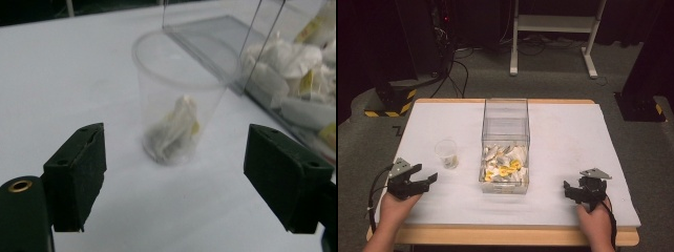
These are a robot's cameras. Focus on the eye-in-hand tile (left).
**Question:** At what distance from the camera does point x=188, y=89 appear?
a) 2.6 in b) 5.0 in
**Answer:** b

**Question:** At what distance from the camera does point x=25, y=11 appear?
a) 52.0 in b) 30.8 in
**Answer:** a

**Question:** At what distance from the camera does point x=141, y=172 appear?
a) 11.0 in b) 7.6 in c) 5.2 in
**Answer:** b

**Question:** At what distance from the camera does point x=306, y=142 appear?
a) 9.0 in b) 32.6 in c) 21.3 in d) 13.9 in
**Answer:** a

